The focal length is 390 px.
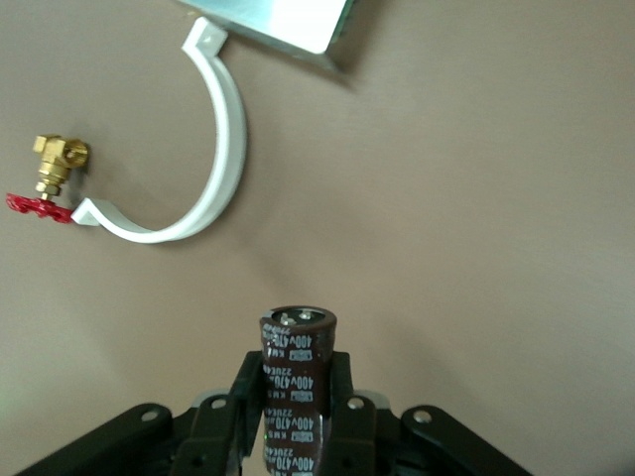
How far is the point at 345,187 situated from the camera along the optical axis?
0.865ft

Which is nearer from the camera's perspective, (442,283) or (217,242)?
(442,283)

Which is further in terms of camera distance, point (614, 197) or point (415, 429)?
point (614, 197)

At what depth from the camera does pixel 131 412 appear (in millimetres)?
112

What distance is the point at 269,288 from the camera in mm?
292

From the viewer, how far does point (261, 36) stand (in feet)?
0.809

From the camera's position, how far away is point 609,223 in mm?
215

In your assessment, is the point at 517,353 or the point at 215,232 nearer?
the point at 517,353

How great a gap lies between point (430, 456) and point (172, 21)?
1.090ft

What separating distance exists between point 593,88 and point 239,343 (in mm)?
289

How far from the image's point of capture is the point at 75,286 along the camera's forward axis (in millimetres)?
363

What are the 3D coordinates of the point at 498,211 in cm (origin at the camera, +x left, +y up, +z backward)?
(-10.9, 1.9, -23.4)

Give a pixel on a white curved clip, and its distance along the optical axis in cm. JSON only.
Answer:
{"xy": [222, 149], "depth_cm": 26.4}

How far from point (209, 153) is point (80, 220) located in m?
0.127

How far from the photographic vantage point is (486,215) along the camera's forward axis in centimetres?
23.6

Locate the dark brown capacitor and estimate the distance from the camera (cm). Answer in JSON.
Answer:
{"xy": [296, 367], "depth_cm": 14.2}

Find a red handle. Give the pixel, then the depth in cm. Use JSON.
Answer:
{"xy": [42, 207], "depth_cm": 31.8}

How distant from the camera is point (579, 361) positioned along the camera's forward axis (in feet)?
0.747

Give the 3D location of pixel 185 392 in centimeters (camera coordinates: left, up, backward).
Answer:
(11.8, -13.1, -33.2)

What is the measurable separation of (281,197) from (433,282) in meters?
0.121
